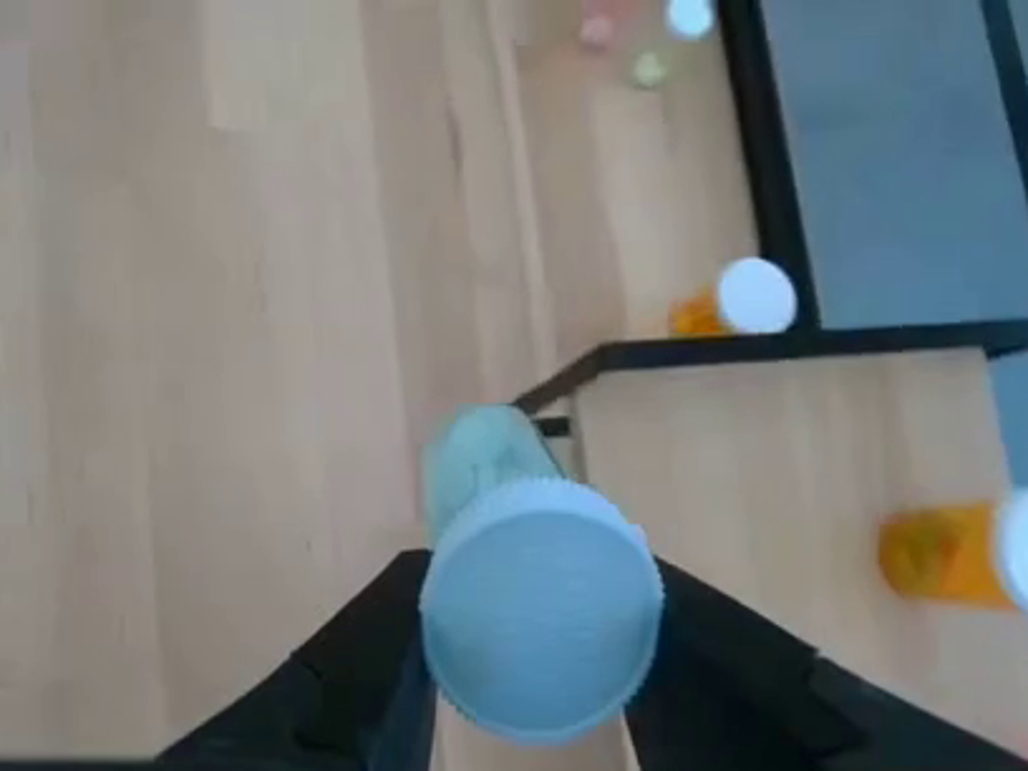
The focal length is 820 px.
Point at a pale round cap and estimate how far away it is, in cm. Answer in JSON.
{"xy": [540, 613], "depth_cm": 8.5}
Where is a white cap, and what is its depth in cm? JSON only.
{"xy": [1004, 553], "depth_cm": 28.6}
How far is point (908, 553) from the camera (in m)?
0.329
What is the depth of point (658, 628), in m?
0.085
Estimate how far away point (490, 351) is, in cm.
47.3
